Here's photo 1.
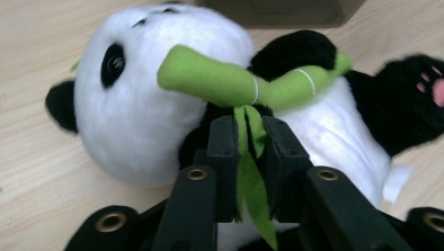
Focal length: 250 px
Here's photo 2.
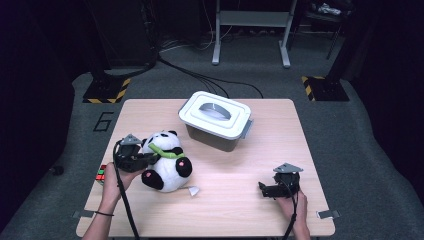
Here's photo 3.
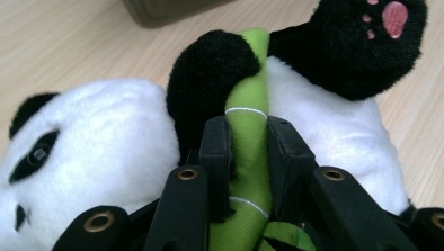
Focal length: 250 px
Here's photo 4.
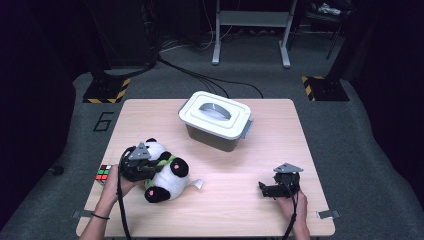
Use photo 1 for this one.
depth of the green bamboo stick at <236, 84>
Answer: 98 mm
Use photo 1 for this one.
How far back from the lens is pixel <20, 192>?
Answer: 191 mm
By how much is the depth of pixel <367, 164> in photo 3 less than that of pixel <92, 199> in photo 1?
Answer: 90 mm
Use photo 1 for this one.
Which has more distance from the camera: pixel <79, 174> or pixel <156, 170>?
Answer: pixel <79, 174>
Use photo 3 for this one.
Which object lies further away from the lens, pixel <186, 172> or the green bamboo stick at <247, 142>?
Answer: the green bamboo stick at <247, 142>
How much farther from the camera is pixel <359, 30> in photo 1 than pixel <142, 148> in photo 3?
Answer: 201 mm
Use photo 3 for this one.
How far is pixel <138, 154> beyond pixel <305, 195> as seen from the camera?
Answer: 34 mm
